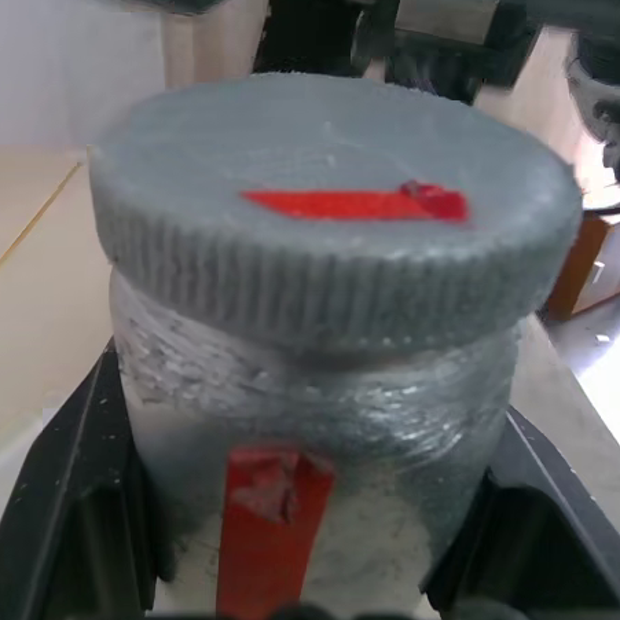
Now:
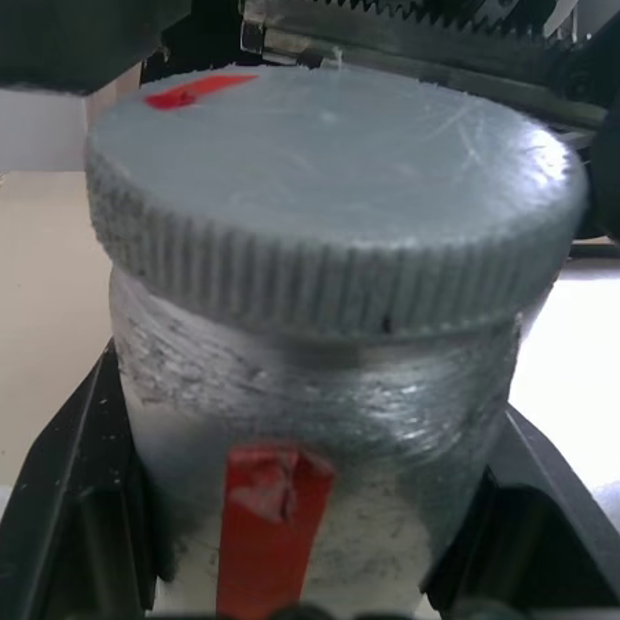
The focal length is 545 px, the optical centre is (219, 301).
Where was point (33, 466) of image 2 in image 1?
on the gripper
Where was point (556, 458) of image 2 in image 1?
on the gripper
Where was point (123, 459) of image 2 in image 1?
on the gripper
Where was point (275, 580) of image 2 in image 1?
on the gripper
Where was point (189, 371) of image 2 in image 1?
moved
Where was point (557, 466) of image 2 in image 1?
on the gripper
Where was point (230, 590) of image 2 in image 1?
on the gripper
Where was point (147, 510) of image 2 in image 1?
on the gripper
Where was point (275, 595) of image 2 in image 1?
on the gripper
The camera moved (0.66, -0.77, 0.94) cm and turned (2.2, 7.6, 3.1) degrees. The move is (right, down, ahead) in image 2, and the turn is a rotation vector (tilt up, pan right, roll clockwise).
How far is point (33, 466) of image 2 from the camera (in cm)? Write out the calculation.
Match in image 1: it moves with the camera, so can't triangulate
Depth ≈ 6.2 cm
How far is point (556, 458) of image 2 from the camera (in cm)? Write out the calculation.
Match in image 1: it moves with the camera, so can't triangulate
Depth ≈ 6.4 cm
